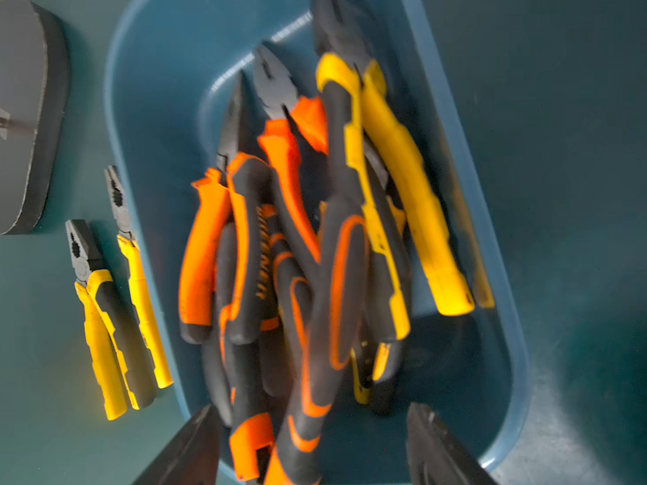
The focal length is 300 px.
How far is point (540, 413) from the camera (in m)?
0.16
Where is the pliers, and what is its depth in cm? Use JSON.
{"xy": [110, 326], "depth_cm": 26.4}
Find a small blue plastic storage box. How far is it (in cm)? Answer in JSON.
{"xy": [183, 45], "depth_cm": 18.4}
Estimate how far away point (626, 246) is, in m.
0.14
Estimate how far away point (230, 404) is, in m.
0.15
